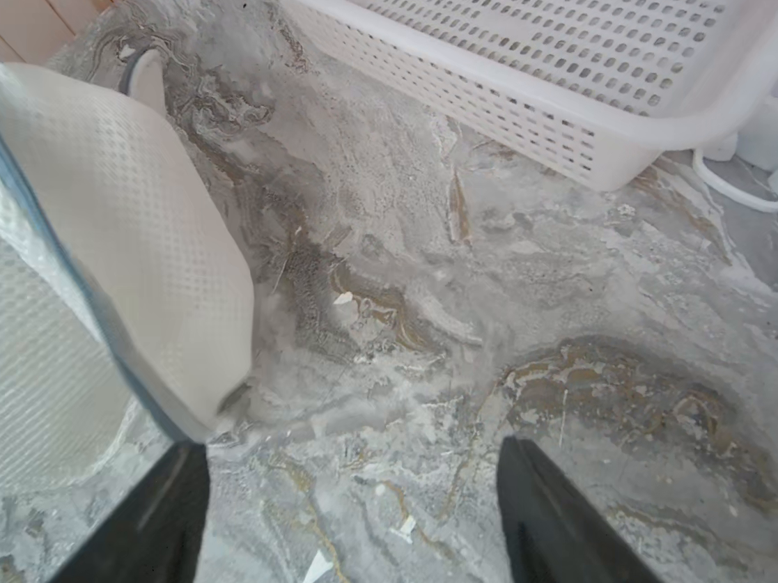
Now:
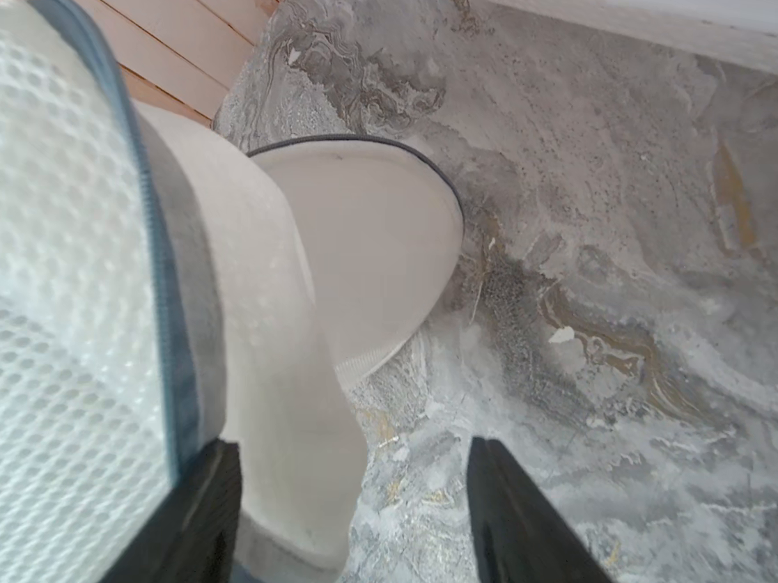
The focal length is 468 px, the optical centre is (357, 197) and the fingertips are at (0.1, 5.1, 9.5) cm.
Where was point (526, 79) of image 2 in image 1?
[339, 113]
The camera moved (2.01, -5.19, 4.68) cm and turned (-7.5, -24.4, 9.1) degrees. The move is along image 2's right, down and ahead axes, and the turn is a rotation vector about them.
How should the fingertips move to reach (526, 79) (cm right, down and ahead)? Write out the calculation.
Same point in image 1: (339, 113)
Lens distortion: small
Corrected for the turn = (339, 113) rotated by (7.5, 24.4, -9.1) degrees = (530, 26)
Shift in y = 26 − 79 = -53 px
Pixels from centre = 26 − 197 = -171 px
Depth = (focal length × move down − pixels from centre × move ahead) / shift = (468 × (-5.19) − (-171) × 4.68) / (-53) = (-2428.92 − (-800.28)) / (-53) = -1628.64 / (-53) = 30.7 cm
Right of the camera ≈ 11.2 cm
Down from the camera ≈ -7.2 cm
From the fingertips = (right, down, depth) − fingertips = (11.2, -7.2, 30.7) − (0.1, 5.1, 9.5) = (11.1, -12.3, 21.2) cm
Would the fingertips close on that exact spot? no
